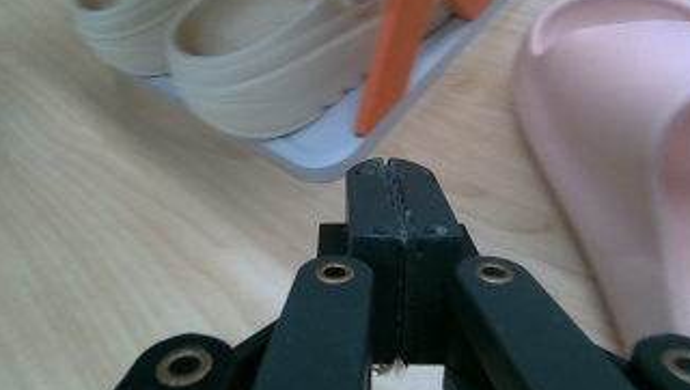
Input: How far is point <113, 179> from me, looking through this camera?
Output: The camera sees point <113, 179> at a depth of 277 millimeters.
Input: Give the 3D distance separating point <249, 141> and point <108, 91>.
Output: Point <108, 91> lies at a distance from point <249, 141> of about 140 millimeters.
Input: Where along the depth axis is point <108, 91>, counting from the camera?
Output: The camera depth at point <108, 91> is 330 millimeters.
Input: Could you work out the distance between point <606, 210> and point <214, 50>?
Output: The actual distance between point <606, 210> and point <214, 50> is close to 206 millimeters.
Input: Verify: point <606, 210> has smaller depth from the camera than point <682, 162>. Reply YES or NO.
Output: YES.
Input: Is the separation between point <214, 50> and the camera under 400 millimeters? Reply YES or NO.
Output: YES.
